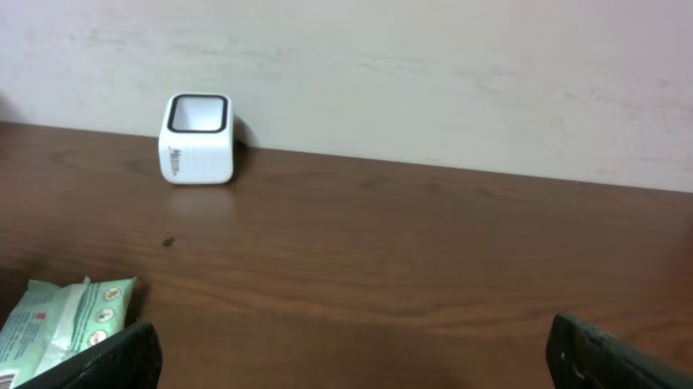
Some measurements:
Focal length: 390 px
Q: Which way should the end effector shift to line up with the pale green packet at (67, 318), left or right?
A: Left!
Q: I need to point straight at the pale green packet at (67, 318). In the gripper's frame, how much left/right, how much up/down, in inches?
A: You'd move 7.7 in left and 4.2 in down.
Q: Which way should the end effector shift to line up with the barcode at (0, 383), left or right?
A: Left!
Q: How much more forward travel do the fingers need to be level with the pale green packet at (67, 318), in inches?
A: Something like 5.4 in.
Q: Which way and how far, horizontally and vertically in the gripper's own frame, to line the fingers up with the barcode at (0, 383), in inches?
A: Go 8.2 in left and 4.6 in down.
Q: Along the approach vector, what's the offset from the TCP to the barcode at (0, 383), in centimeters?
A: Something like 9.3 cm.
